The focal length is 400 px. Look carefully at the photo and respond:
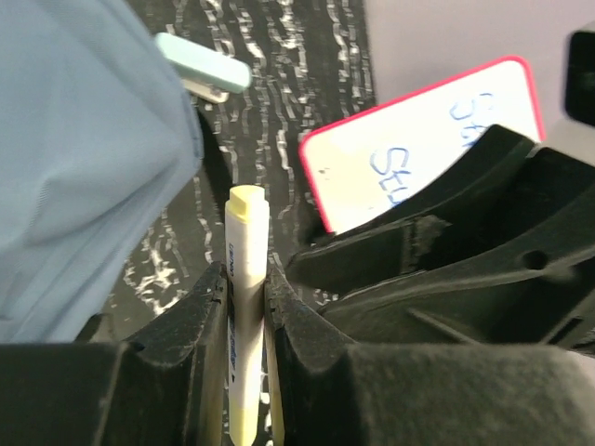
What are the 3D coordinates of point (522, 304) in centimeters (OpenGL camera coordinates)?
(8.7, -3.2, -16.6)

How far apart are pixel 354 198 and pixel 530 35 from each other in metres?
0.382

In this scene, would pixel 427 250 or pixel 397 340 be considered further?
pixel 427 250

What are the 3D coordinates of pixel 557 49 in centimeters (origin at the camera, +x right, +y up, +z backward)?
(37.5, 25.2, -62.7)

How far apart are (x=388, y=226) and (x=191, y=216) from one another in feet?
0.879

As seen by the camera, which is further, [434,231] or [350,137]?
[350,137]

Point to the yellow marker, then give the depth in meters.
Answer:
(247,223), 0.116 meters

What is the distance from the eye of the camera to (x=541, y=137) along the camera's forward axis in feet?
1.801

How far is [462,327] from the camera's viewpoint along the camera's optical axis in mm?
166

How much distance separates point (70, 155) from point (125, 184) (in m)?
0.041

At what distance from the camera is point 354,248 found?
18.1 cm

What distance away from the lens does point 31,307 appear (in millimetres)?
195

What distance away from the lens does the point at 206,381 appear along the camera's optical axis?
68mm

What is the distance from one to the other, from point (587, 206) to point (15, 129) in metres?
0.235

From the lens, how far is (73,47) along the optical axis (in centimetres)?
20.8

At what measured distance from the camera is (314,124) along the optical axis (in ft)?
1.947

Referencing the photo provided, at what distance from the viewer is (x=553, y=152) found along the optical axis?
184mm

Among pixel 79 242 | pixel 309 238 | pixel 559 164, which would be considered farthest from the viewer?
pixel 309 238
